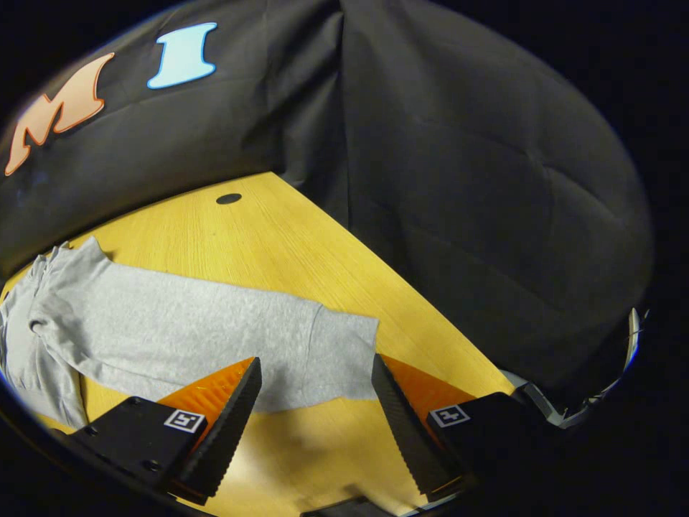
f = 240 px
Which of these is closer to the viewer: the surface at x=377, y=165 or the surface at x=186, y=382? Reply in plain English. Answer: The surface at x=186, y=382 is the nearer one.
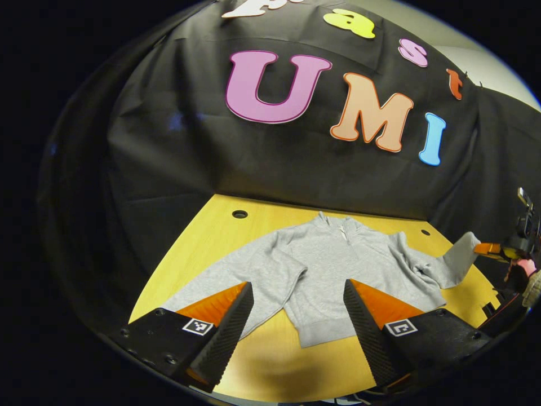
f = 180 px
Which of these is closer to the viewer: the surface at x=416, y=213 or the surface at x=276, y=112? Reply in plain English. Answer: The surface at x=276, y=112 is the nearer one.
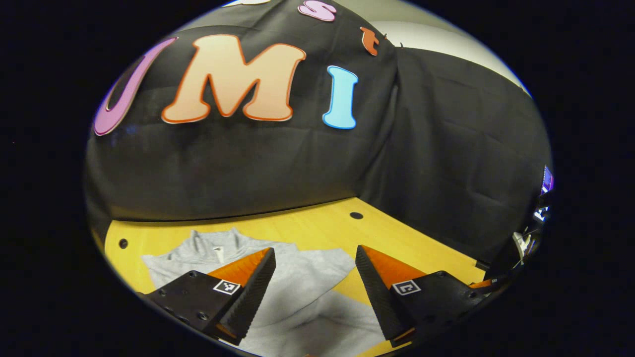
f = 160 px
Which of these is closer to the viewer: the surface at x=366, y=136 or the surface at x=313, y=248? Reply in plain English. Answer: The surface at x=313, y=248 is the nearer one.
